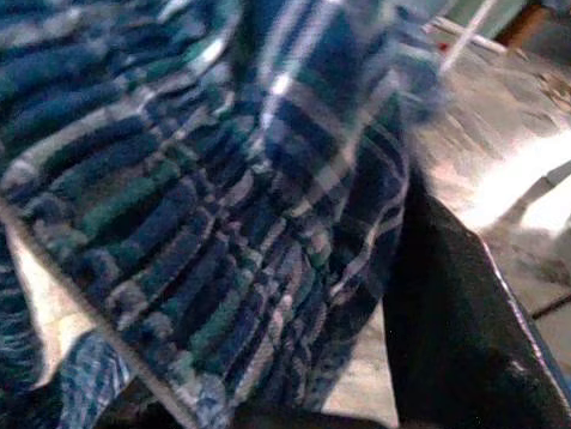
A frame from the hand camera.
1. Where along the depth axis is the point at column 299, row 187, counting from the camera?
About 6.9 centimeters.
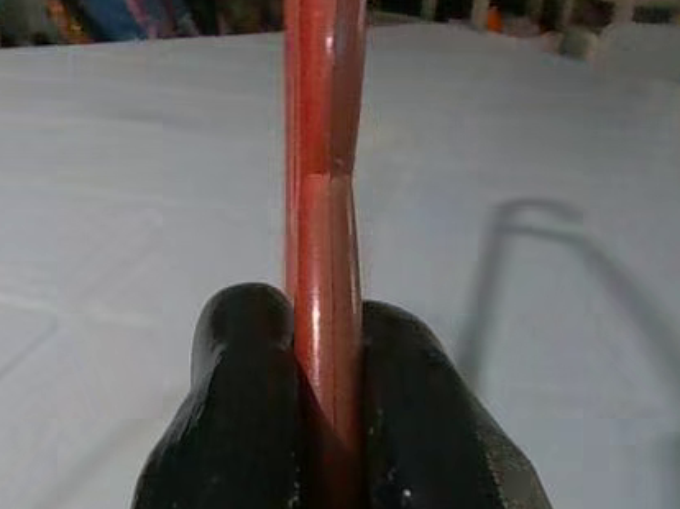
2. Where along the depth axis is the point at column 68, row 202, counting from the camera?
About 38.5 centimeters.
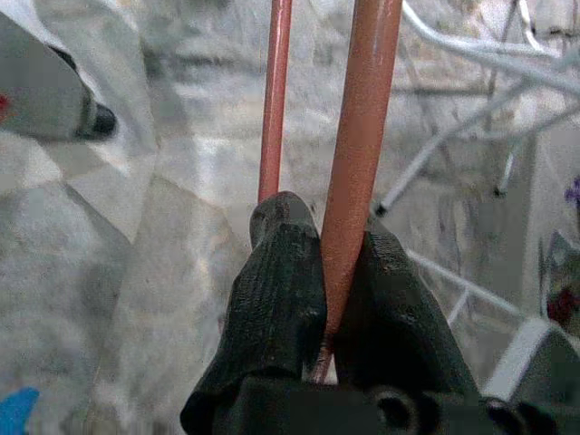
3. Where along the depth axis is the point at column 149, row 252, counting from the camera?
About 73.4 centimeters.
